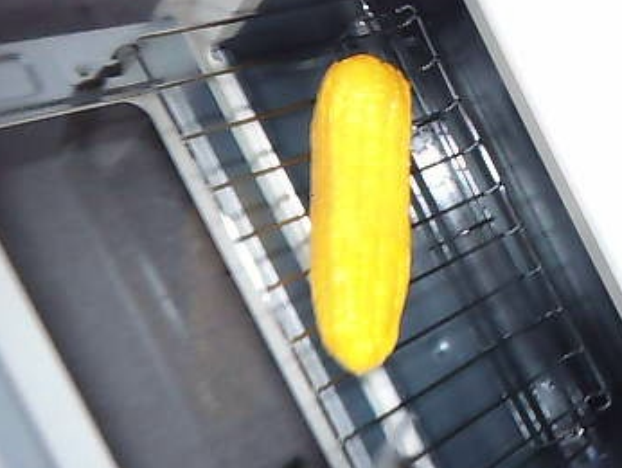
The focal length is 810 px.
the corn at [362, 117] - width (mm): 39
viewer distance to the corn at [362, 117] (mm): 325
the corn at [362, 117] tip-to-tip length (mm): 132
